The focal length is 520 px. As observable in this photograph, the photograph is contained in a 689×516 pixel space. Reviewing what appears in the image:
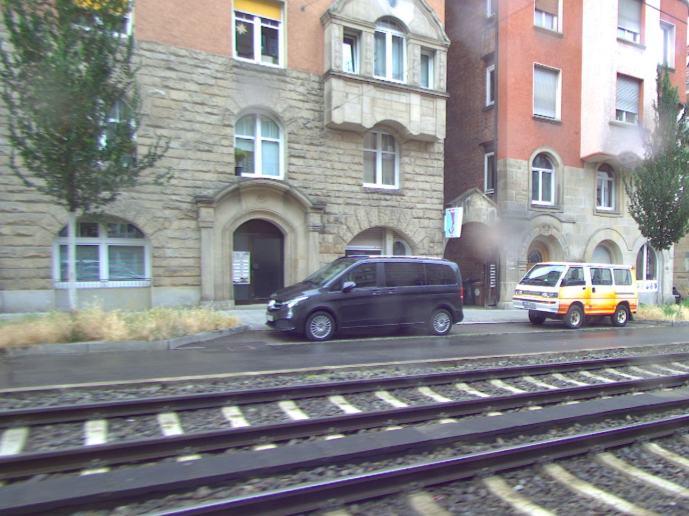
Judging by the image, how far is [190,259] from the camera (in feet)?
49.9

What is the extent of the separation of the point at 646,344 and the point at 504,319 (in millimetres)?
5424

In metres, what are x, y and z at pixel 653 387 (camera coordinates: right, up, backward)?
(4.04, -1.63, -6.37)

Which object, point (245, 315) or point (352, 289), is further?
point (245, 315)

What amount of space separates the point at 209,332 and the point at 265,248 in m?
8.74

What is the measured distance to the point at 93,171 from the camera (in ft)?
37.7

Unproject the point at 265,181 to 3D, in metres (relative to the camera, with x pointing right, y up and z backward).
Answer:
(-2.29, 2.15, -16.00)

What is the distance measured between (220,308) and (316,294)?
2.45m

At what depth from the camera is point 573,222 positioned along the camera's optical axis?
21.4 metres

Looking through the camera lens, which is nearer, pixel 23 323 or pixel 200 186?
pixel 23 323

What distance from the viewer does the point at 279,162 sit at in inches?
651

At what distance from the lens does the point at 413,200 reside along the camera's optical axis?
18.1 meters

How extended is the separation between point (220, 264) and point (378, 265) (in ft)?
17.4

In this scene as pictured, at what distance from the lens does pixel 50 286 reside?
45.7ft

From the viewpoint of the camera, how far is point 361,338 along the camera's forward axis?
11.4 metres

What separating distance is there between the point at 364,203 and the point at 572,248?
10048 mm

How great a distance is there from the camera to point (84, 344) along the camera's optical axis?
32.1 ft

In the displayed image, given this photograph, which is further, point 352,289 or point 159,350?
point 352,289

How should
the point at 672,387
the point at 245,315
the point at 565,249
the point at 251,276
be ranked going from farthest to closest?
the point at 565,249, the point at 251,276, the point at 245,315, the point at 672,387

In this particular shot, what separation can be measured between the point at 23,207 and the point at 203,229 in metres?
4.06

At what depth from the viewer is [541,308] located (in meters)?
15.6

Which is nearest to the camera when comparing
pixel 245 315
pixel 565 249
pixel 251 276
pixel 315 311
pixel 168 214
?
pixel 315 311

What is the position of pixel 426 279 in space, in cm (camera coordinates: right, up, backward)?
(205, -51, -1283)
